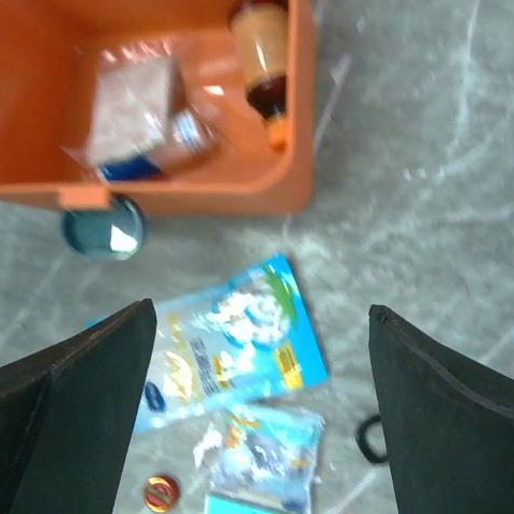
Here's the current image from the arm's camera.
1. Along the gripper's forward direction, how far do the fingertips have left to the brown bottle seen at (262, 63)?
About 21.3 centimeters
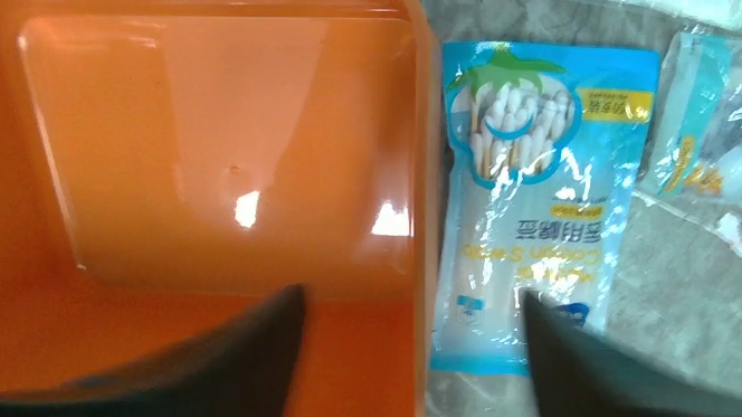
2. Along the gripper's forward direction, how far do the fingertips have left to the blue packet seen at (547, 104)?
About 10.1 centimeters
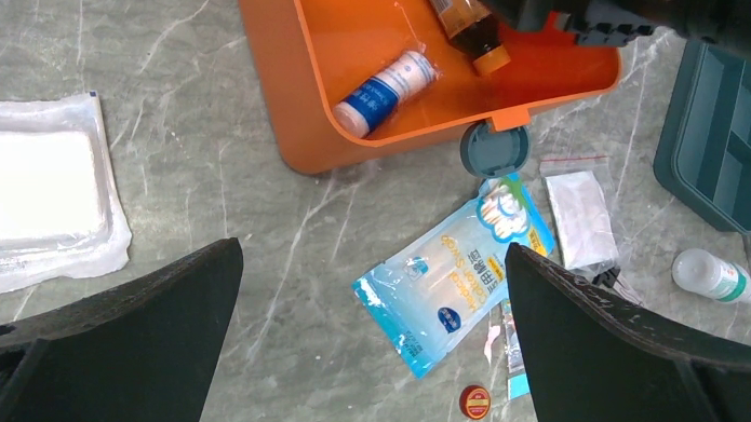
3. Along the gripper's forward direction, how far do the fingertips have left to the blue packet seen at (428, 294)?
About 9.0 centimeters
